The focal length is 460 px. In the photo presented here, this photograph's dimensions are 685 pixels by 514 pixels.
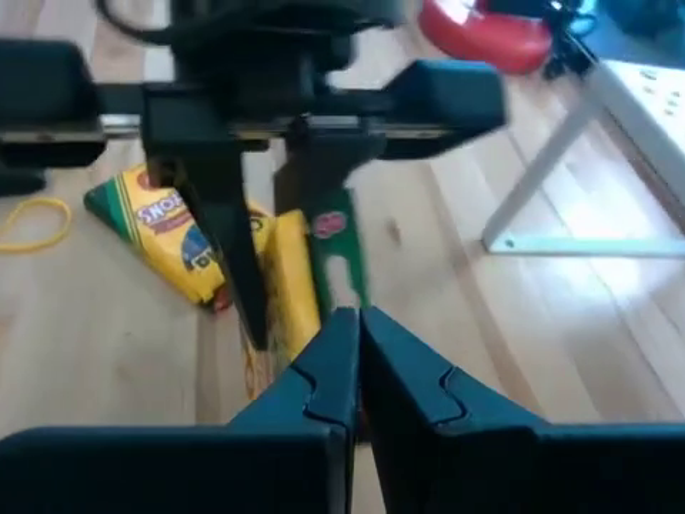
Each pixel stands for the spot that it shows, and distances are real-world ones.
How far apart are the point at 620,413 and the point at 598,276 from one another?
0.333 feet

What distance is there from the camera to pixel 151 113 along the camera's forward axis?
0.138 m

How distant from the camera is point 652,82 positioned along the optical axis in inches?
8.65

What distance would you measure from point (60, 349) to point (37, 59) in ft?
0.479

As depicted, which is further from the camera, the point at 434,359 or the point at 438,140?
the point at 438,140

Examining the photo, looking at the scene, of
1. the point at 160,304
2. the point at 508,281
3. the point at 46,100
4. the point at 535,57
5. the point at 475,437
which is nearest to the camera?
the point at 475,437

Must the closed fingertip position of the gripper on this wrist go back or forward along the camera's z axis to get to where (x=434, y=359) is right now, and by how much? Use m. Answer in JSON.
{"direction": "back", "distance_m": 0.030}

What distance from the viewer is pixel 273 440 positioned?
34 millimetres

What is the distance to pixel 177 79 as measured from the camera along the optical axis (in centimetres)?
14.9

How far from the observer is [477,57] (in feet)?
1.561

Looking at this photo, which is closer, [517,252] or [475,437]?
[475,437]

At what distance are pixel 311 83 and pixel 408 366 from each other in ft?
0.361

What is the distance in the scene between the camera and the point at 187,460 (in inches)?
1.32

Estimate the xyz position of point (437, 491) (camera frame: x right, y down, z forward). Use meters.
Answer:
(0.012, 0.031, 0.061)

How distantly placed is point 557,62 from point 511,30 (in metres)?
0.058

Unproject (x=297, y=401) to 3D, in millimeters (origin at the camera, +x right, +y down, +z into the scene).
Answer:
(-6, 20, 63)

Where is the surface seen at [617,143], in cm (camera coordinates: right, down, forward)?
(26.1, -10.8, 45.0)

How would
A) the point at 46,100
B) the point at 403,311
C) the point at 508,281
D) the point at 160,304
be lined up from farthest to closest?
the point at 508,281 > the point at 403,311 > the point at 160,304 > the point at 46,100

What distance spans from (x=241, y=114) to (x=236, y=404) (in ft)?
0.455

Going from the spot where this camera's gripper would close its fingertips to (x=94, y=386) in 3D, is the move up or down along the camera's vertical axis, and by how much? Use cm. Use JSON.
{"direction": "down", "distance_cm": 4.2}

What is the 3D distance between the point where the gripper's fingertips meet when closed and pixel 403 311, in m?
0.171

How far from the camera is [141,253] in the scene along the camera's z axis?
0.830 ft

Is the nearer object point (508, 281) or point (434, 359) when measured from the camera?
point (434, 359)

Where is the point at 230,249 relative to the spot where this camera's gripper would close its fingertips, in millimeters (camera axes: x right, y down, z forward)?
(-44, -21, 46)

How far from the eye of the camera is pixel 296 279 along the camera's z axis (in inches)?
5.31

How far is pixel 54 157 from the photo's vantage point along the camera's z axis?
16.5 cm

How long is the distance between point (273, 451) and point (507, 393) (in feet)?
0.836
